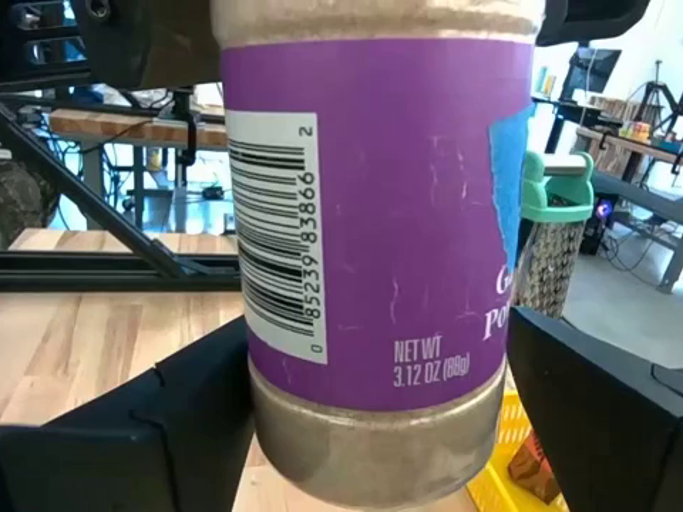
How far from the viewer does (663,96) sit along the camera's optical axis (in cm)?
342.3

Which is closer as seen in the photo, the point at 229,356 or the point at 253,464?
the point at 229,356

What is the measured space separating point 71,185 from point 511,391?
50.2 cm

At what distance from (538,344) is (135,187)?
2.815m

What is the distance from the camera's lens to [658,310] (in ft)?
8.931

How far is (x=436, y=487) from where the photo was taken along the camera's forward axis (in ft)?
0.247

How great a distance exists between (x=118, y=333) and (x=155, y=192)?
2.378 meters

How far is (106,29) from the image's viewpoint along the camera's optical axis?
0.098 meters

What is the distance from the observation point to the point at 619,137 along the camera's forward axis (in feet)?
10.814

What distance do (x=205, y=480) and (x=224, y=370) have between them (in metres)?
0.017

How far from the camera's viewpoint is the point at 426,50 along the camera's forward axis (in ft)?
0.176

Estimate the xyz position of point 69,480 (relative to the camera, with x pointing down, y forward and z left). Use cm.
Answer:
(2.1, 4.4, 2.5)

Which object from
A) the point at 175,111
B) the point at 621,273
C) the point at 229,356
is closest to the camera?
the point at 229,356

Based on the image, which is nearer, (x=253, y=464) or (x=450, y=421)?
(x=450, y=421)

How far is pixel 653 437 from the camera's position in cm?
6.0

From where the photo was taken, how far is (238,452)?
0.086 m

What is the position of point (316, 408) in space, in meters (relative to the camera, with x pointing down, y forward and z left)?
(0.024, 0.072, 0.004)

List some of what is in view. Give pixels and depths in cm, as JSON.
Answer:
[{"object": "purple jar", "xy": [380, 214], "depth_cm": 6.0}]
